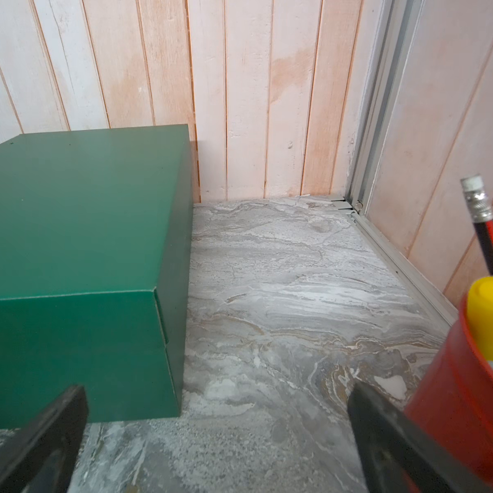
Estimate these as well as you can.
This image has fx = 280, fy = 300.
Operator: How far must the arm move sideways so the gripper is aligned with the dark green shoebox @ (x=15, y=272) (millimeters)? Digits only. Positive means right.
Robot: -115
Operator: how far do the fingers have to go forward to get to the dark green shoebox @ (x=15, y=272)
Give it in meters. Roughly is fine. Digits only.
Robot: 0.07
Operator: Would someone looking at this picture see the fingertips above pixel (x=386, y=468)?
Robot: yes
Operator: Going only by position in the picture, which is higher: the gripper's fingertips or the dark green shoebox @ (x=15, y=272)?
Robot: the dark green shoebox @ (x=15, y=272)
